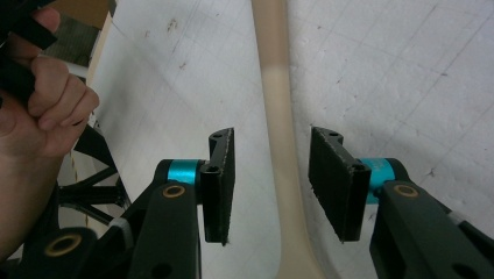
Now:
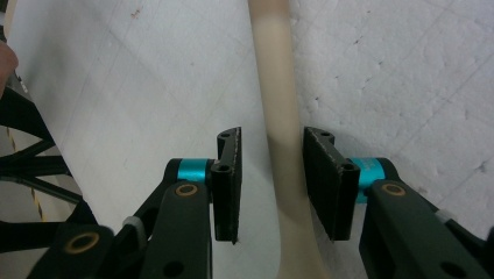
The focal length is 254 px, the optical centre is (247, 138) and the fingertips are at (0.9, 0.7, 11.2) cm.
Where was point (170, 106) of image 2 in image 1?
[204, 134]
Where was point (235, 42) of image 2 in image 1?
[253, 84]
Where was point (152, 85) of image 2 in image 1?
[191, 118]
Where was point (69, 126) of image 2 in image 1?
[128, 152]
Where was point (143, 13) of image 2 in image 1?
[188, 65]
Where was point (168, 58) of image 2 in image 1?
[204, 98]
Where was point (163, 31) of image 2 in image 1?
[202, 78]
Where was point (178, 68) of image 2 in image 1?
[211, 105]
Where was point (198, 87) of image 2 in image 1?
[225, 119]
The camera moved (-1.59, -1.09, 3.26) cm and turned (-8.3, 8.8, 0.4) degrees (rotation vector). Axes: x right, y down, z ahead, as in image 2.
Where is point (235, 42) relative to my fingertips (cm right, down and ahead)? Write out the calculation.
Same point in image 1: (253, 84)
Lens distortion: small
Corrected for the turn = (253, 84) rotated by (8.3, -8.8, -0.4) degrees = (213, 43)
Disparity in x = 213 - 235 = -22 px
Pixels from centre = 213 - 247 = -34 px
Depth = (focal length * move right - pixels from centre * move ahead) / disparity = (254 * (-1.59) - (-34) * 3.26) / (-22) = (-403.86 - (-110.84)) / (-22) = -293.02 / (-22) = 13.3 cm
Right of the camera = (x - centre x) * depth / focal length = (235 - 247) * 13.3 / 254 = -0.6 cm
Down from the camera = (y - centre y) * depth / focal length = (42 - 138) * 13.3 / 254 = -5.0 cm
Offset = (right, down, depth) - fingertips = (-0.6, -5.0, 13.3) - (0.9, 0.7, 11.2) = (-1.5, -5.7, 2.1) cm
Would the fingertips close on that exact spot? no
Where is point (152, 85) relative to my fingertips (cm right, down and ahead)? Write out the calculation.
Same point in image 1: (191, 118)
Lens distortion: small
Corrected for the turn = (191, 118) rotated by (8.3, -8.8, -0.4) degrees = (146, 79)
Disparity in x = 146 - 152 = -6 px, too small to triangulate
Estimated depth ~ 16.2 cm
Right of the camera = (x - centre x) * depth / focal length = (152 - 247) * 16.2 / 254 = -6.1 cm
Down from the camera = (y - centre y) * depth / focal length = (85 - 138) * 16.2 / 254 = -3.4 cm
Offset = (right, down, depth) - fingertips = (-6.1, -3.4, 16.2) - (0.9, 0.7, 11.2) = (-7.0, -4.1, 5.0) cm
Would the fingertips close on that exact spot? no
